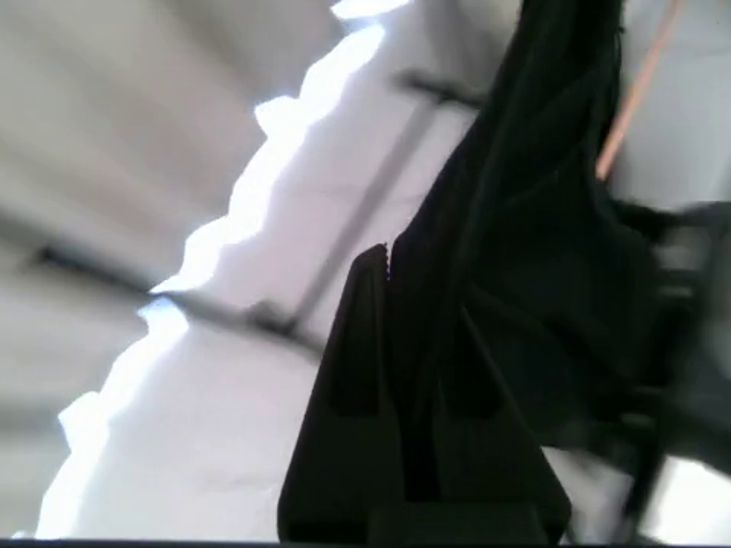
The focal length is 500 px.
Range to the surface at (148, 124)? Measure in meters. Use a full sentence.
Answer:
In this image, the depth of the surface at (148, 124) is roughly 1.028 meters.
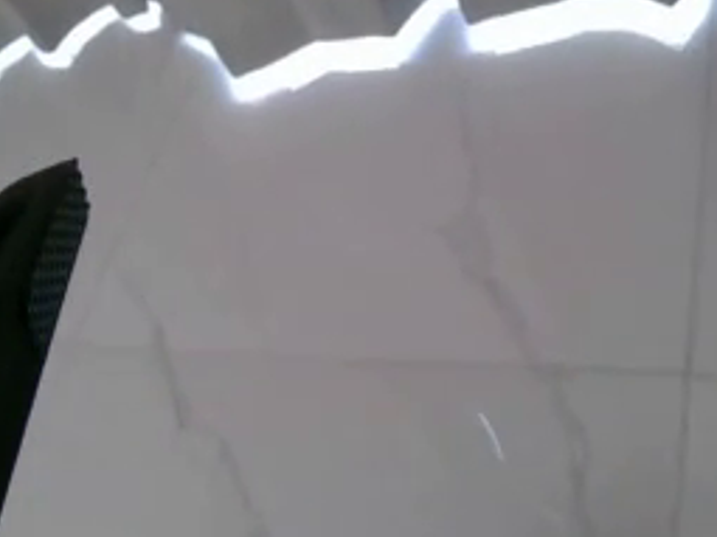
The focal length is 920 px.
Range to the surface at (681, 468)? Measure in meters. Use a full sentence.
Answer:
In this image, the depth of the surface at (681, 468) is roughly 0.810 meters.
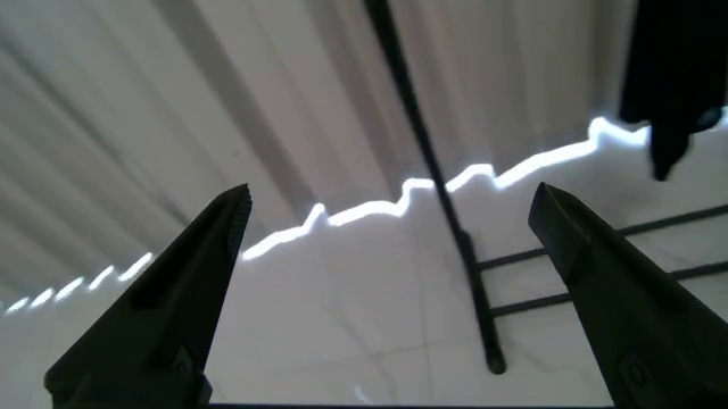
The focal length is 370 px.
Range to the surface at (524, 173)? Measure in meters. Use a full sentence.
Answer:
In this image, the depth of the surface at (524, 173) is roughly 1.116 meters.
